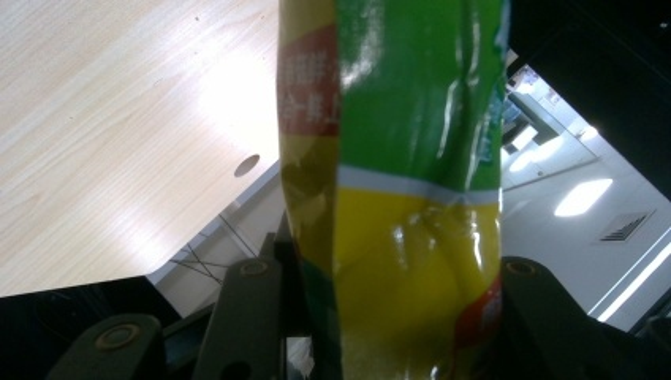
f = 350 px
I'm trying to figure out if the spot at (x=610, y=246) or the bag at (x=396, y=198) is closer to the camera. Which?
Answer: bag at (x=396, y=198)
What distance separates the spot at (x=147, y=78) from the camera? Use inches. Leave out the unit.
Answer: 11.2
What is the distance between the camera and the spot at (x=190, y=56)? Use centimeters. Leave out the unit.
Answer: 29.9
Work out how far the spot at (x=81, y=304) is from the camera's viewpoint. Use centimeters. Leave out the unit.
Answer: 162.7
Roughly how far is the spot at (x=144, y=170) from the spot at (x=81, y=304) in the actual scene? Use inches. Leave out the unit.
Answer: 65.8
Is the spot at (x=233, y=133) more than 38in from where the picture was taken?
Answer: no
